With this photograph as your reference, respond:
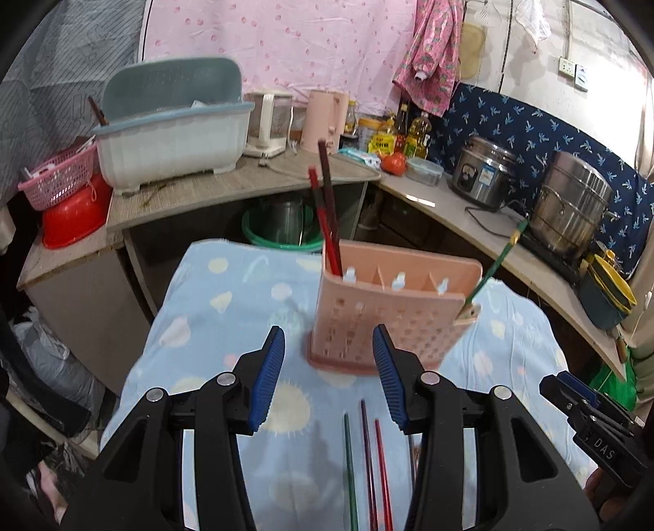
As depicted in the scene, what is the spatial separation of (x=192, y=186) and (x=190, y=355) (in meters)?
0.404

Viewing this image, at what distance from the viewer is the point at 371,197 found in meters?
0.968

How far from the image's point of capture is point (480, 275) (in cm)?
25.6

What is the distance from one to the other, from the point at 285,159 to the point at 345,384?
0.690 metres

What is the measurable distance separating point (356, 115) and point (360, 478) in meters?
1.252

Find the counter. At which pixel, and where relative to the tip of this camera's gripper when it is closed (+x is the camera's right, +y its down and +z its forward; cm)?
[254,184], offset (-17.2, -22.4, 41.9)

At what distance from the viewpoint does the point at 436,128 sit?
3.726 feet

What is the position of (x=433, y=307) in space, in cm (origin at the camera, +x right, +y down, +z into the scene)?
(9.9, 4.0, 21.9)

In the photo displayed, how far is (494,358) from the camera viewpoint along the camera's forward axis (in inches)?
12.91

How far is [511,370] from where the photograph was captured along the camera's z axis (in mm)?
308

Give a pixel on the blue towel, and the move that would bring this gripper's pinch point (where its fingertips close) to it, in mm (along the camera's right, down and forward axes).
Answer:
(229,294), offset (-140, 7, 209)

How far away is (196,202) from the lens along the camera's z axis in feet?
1.489

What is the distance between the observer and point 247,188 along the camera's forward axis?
53.0 cm

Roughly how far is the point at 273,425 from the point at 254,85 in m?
0.916

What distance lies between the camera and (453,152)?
112.0 cm

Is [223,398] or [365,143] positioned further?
[365,143]

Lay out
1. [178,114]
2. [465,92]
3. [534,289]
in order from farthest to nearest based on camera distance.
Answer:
[465,92] → [534,289] → [178,114]

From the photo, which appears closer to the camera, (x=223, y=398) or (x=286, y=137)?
(x=223, y=398)

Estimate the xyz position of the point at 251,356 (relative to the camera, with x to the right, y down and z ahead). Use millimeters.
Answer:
(-30, 35, 91)
